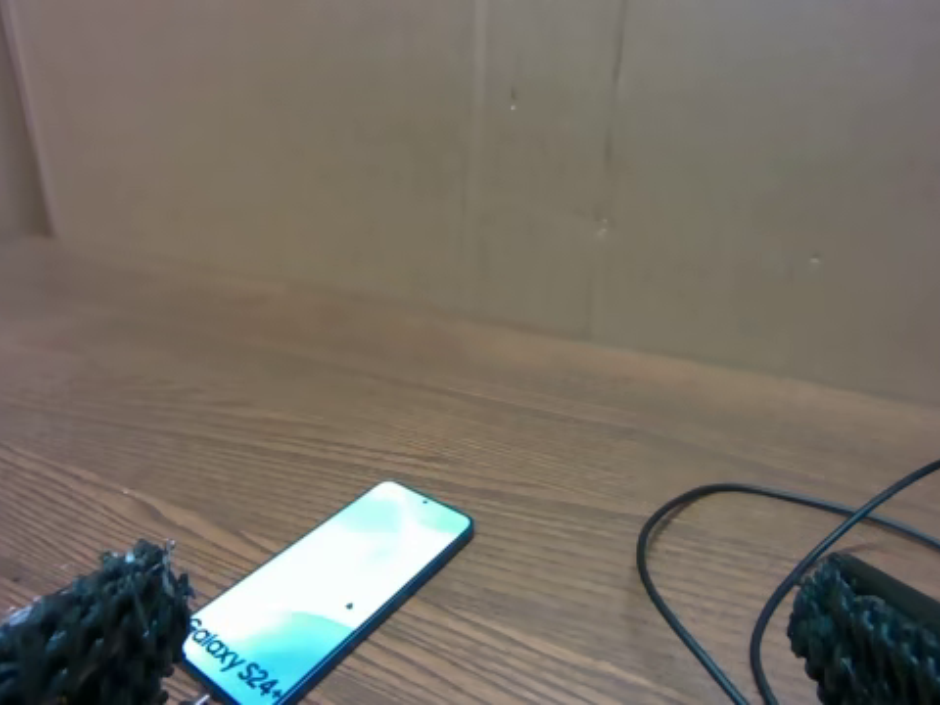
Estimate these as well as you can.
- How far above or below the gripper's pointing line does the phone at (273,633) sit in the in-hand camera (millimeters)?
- down by 178 mm
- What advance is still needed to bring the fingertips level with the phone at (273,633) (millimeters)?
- 146 mm
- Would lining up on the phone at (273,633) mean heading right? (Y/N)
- N
